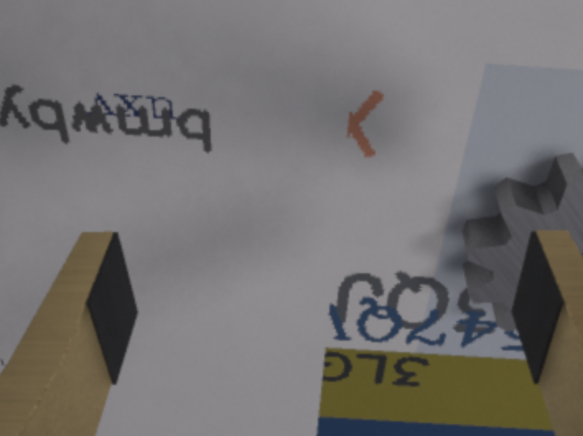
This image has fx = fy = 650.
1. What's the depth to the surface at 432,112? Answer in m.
0.140 m, roughly.
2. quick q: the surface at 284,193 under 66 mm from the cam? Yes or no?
no
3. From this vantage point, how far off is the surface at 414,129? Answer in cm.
It's 14.3 cm away.
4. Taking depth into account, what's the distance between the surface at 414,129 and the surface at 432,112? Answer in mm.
That's roughly 6 mm.
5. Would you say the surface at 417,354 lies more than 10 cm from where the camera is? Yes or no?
yes
